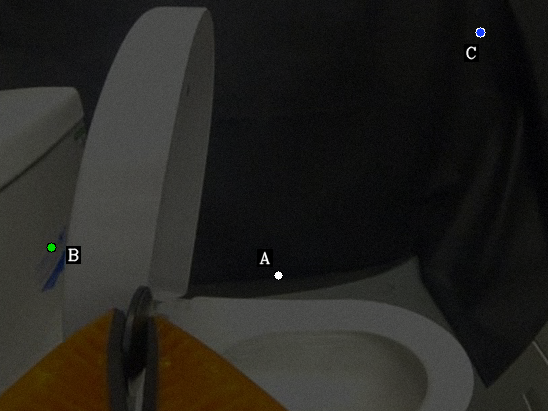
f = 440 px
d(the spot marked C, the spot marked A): 952 millimeters
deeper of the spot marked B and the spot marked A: The spot marked A
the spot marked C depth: 1037 millimeters
